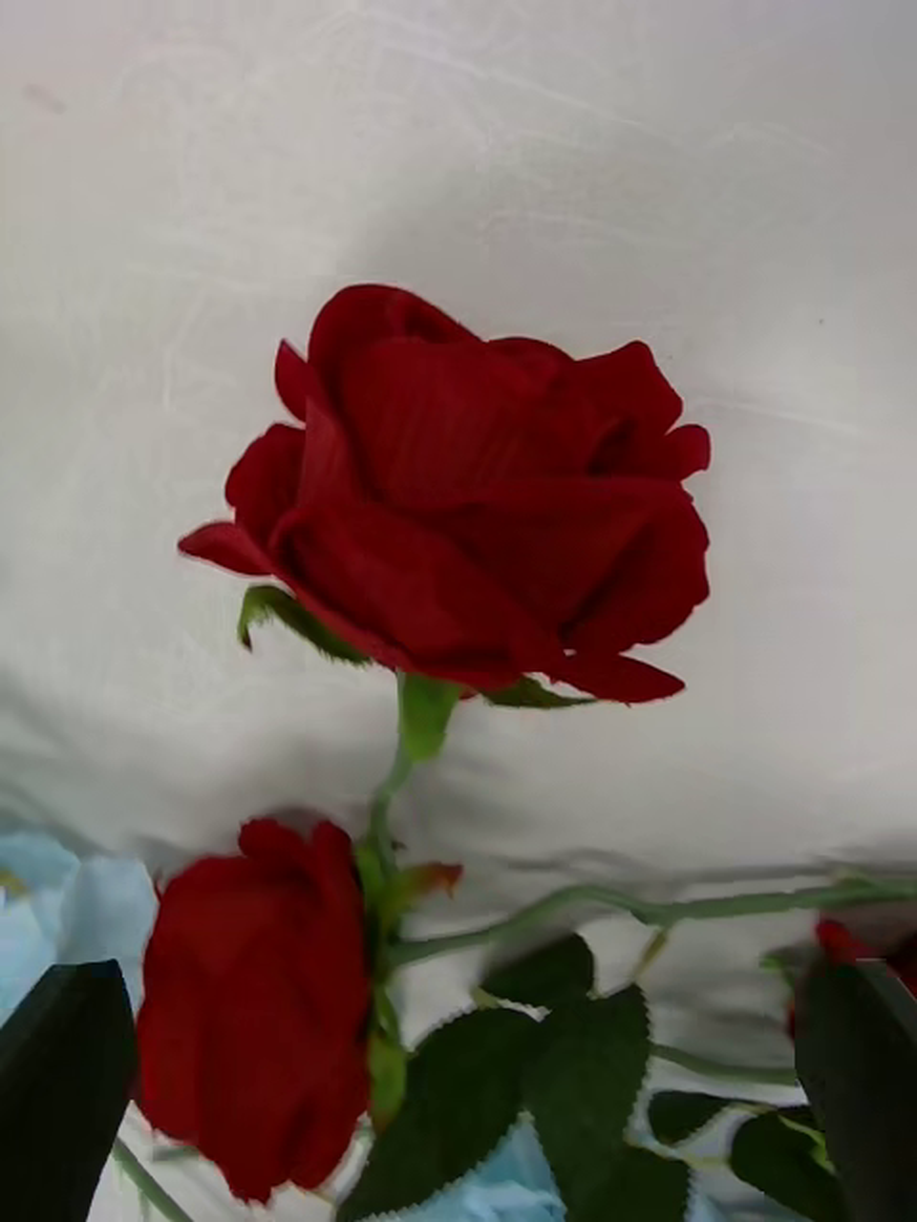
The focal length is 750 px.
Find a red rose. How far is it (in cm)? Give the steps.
Pixel: (253, 1020)
Edge pixels: (142, 1007), (367, 1011)
Size in the image = √((367 - 142)² + (1011 - 1007)²) = 225 px
Real size ≈ 5.5 cm
Distance from the camera = focal length · real size / size in the image = 750 · 5.5 / 225 = 18.3 cm
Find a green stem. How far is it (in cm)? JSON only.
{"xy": [845, 892], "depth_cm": 21.4}
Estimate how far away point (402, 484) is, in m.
0.112
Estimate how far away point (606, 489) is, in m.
0.109
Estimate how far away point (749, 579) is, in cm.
17.4
